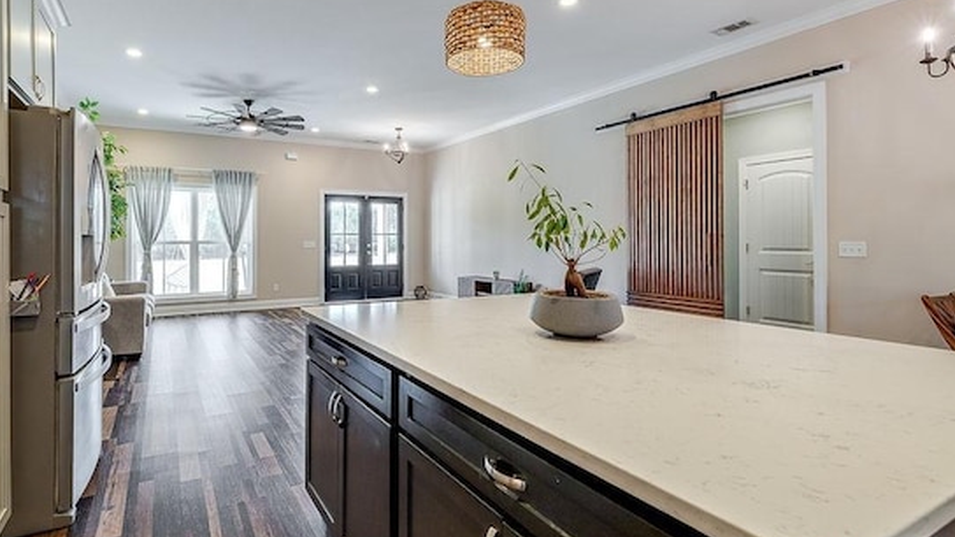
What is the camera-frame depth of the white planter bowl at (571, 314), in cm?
149.6
